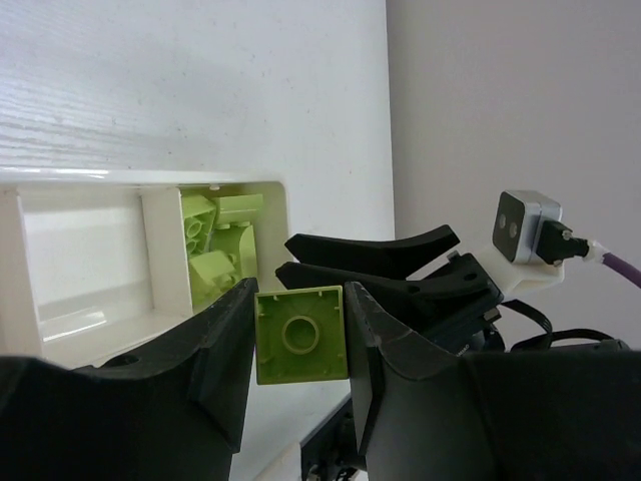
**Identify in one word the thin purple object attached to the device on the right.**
Cable

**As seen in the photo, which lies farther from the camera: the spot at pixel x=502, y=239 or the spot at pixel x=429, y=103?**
the spot at pixel x=429, y=103

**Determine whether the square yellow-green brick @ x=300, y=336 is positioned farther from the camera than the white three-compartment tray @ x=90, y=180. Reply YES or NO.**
NO

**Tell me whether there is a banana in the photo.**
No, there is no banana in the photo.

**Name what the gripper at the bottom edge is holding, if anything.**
A green plastic brick

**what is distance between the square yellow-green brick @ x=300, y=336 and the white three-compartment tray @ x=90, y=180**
0.120 m

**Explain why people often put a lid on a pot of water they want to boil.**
A lid traps heat, so the water comes to a boil faster.

